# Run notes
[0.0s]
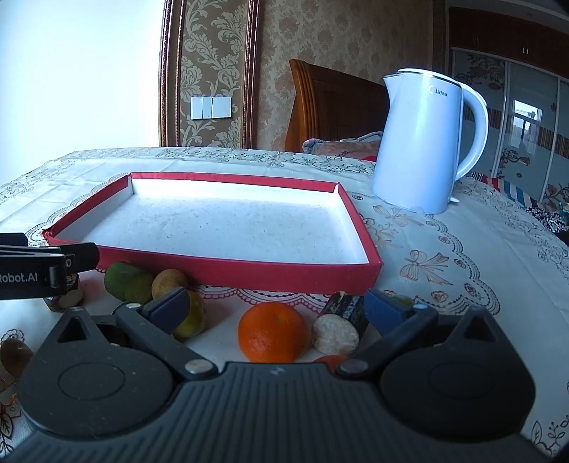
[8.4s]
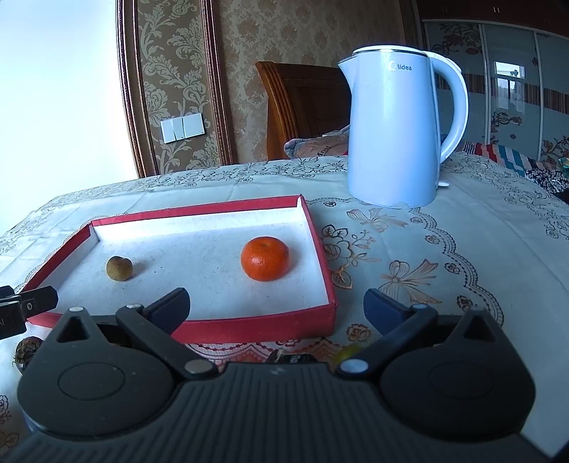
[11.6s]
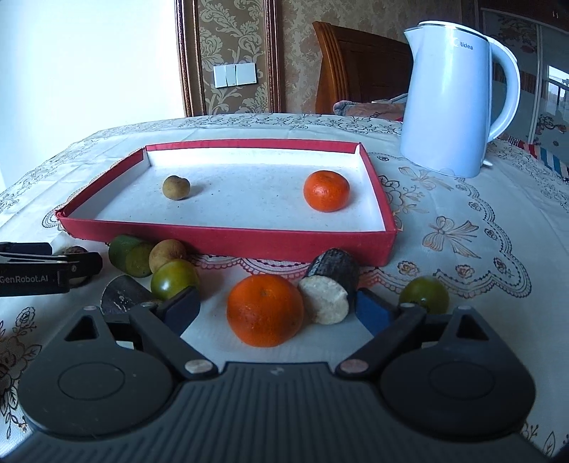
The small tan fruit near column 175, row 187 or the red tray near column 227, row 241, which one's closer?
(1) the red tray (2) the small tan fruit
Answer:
1
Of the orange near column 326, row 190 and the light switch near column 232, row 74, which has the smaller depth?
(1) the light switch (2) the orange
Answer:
2
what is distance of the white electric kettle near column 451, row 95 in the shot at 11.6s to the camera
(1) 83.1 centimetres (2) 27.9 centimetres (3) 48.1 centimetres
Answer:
2
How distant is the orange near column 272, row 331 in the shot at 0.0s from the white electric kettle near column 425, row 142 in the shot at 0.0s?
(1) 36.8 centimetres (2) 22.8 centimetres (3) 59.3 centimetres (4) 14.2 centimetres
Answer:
1
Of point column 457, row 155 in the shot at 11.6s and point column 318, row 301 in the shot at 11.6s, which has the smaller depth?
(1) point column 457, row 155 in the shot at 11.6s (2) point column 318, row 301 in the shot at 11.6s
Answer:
2
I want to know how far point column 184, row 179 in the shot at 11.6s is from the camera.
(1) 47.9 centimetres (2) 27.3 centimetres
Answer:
2
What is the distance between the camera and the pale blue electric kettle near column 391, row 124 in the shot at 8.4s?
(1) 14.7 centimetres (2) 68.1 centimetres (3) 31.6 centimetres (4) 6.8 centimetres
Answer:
3
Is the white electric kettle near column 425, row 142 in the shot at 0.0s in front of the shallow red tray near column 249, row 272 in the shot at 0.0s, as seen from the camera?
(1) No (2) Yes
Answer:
1
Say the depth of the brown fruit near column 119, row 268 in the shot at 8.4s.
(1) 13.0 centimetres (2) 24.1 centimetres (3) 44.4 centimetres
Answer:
2
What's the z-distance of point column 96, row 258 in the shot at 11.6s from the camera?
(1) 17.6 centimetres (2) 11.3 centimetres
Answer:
1
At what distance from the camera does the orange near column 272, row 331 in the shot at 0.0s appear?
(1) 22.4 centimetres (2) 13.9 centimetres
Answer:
2
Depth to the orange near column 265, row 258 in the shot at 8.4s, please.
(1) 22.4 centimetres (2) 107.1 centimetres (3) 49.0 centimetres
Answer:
1
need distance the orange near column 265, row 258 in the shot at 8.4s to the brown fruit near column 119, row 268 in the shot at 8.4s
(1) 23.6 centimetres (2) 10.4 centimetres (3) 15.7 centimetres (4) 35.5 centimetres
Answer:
3
